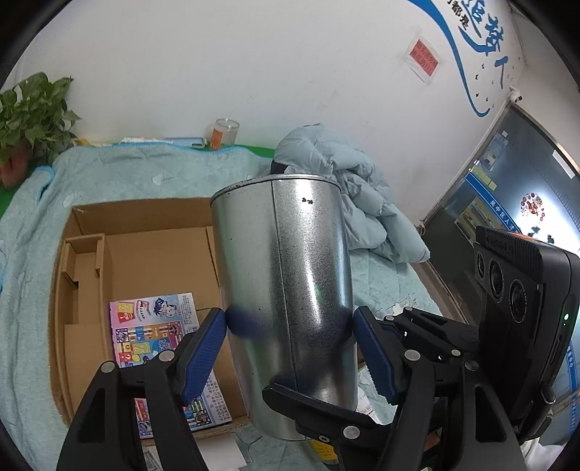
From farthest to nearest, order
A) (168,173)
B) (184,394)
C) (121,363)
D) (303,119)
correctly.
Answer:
(303,119), (168,173), (121,363), (184,394)

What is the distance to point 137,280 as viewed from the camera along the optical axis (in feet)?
1.06

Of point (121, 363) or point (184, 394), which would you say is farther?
point (121, 363)

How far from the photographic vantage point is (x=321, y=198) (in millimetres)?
109

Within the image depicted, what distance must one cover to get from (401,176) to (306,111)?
39.50 inches

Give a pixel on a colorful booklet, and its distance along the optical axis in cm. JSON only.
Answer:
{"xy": [160, 326], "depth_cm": 26.9}

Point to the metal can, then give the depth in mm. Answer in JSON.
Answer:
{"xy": [286, 290], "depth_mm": 100}

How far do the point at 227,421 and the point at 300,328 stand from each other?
0.726ft

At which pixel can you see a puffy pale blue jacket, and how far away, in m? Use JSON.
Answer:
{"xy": [348, 195], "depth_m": 0.541}

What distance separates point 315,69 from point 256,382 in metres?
0.94

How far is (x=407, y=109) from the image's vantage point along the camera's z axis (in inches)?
36.99

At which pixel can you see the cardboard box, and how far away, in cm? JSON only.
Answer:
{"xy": [145, 217], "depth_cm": 35.9}

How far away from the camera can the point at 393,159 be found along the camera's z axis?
1256 mm

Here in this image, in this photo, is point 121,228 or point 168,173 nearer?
point 121,228

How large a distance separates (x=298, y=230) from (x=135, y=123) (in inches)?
32.01

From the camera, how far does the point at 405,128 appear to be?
1063 millimetres

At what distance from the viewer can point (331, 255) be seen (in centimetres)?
10.8

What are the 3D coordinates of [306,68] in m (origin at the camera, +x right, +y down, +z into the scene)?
(0.062, -0.684, 0.630)

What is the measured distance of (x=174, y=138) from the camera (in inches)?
26.09

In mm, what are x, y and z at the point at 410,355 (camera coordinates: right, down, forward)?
(48, 41, 72)

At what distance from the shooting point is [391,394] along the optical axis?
61 mm
